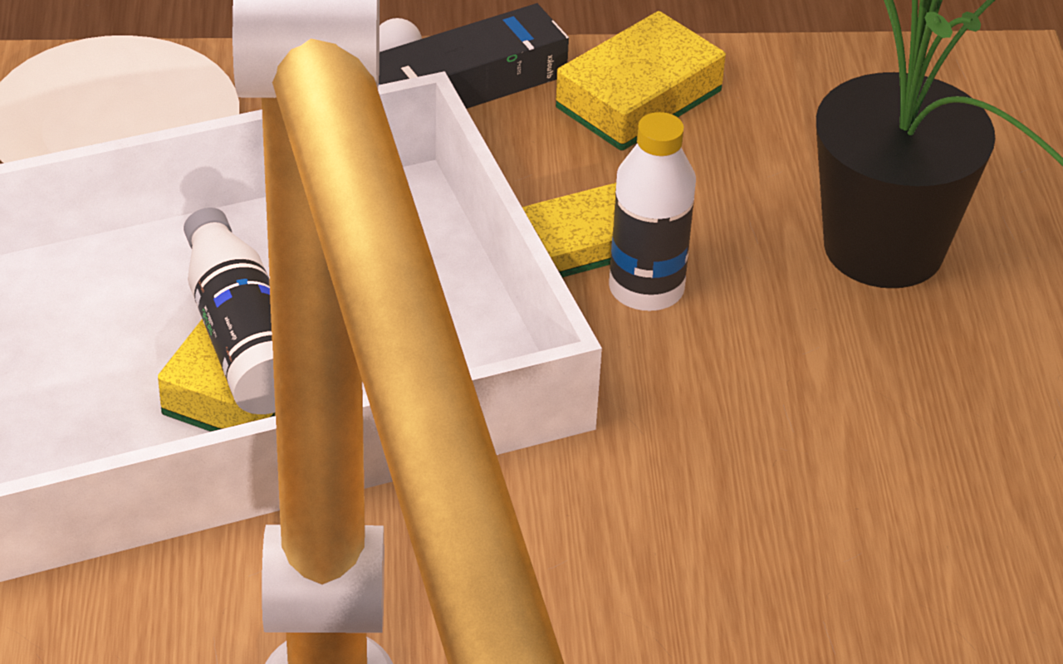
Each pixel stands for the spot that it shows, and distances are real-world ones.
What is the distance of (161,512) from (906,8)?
172.6 cm

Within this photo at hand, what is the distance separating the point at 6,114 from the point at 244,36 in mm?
746

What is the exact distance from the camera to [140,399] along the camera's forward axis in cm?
161.9

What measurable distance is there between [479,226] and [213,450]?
12.55 inches

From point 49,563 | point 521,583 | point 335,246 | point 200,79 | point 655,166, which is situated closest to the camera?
point 521,583

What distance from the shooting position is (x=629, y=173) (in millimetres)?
1636

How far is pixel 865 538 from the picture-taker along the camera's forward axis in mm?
1556

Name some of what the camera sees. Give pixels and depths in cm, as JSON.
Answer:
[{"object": "bottle", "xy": [653, 217], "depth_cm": 164.1}]

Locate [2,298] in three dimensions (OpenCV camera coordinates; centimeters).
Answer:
(-36.3, -2.3, 168.4)

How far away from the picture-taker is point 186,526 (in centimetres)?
153.5

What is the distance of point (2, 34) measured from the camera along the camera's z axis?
2.920 metres

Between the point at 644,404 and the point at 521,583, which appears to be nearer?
the point at 521,583

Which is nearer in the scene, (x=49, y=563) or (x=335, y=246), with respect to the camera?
(x=335, y=246)

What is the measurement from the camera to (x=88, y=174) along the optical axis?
1696mm

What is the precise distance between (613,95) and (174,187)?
0.329 m

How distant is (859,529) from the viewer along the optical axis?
5.122 feet

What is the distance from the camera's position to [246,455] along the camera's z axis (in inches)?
59.51

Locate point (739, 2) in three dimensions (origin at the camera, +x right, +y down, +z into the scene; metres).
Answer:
(0.255, -0.404, 3.014)
